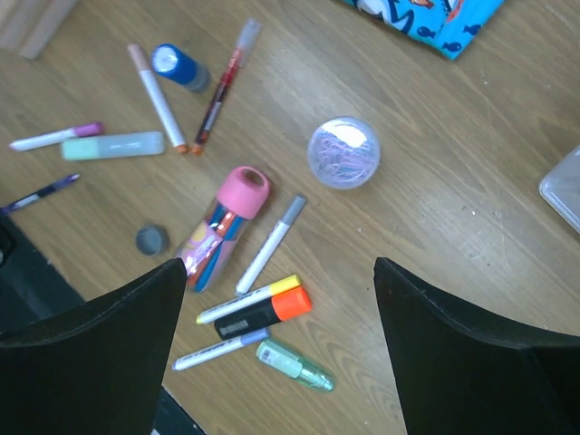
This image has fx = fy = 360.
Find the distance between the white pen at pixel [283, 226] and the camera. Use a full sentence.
Measured from the camera, the white pen at pixel [283, 226] is 35.1 cm away.
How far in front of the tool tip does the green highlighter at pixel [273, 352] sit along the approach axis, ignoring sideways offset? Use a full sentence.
The forward offset of the green highlighter at pixel [273, 352] from the gripper's fingertips along the approach axis is 4.9 cm.
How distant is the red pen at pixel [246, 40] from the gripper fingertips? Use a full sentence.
The red pen at pixel [246, 40] lies roughly 27.3 cm from the fingertips.
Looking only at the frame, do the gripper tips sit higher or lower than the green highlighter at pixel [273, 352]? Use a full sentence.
The gripper tips are higher in the frame.
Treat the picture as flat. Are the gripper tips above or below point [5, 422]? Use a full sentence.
In the picture, the gripper tips are above point [5, 422].
